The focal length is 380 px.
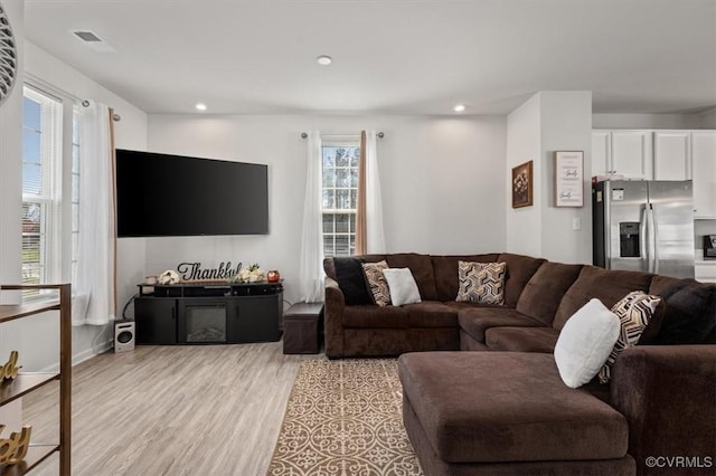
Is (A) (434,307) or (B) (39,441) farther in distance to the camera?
(A) (434,307)

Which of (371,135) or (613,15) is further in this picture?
(371,135)

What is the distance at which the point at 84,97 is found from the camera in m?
3.54

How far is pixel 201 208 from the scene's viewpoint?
4113mm

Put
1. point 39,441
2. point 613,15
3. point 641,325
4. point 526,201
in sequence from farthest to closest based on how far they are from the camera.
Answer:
point 526,201
point 613,15
point 39,441
point 641,325

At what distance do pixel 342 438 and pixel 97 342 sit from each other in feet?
9.67

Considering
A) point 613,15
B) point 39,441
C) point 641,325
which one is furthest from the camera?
point 613,15

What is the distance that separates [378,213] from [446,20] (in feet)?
7.52

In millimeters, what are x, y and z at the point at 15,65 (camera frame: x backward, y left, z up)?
(-1809, 1617, 815)

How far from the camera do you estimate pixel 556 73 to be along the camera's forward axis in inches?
137

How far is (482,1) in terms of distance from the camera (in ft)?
7.89

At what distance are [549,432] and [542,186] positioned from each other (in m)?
3.01

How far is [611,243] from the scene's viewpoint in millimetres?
3639

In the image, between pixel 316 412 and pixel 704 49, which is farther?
pixel 704 49

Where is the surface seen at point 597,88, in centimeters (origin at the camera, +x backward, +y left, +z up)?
(-385, -241, 150)

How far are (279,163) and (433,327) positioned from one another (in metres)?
2.64

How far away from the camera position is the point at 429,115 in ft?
15.4

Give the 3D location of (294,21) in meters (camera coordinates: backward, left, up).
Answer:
(-2.61, 0.43, 1.47)

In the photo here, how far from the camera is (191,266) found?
4.57 meters

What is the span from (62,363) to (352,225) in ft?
11.1

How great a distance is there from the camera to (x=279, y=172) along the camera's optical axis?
4664 mm

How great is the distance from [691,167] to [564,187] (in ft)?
5.47

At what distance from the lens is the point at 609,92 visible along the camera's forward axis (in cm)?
394
